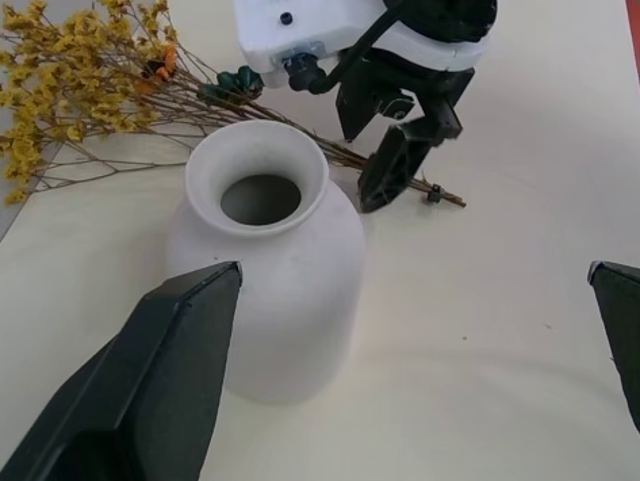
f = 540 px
whether pixel (154,351) is farther from the viewer than the narrow-necked vase at (268,268)

No.

Need depth of pixel (551,438) from the camera. Measure in centimeters. Round it.

27

Find the distance between the yellow bouquet at (80,80) and the narrow-necked vase at (268,268). Measure in centimeters. Round it.

20

In this picture, how far from the camera is the yellow bouquet at (80,80)? Measure in centimeters. Round it.

32

how far is pixel (154,351) from pixel (366,167) in real life
Measure in centimeters. Round it.

26

I need to know: is pixel (303,438) nearer the camera than pixel (34,287) is?

Yes.

Pixel (34,287) from pixel (303,438), distance? Measure in centimeters. Round it.

18

How far apart, point to point, are pixel (533,209) and pixel (551,438)? Measure in centimeters. Round it.

15

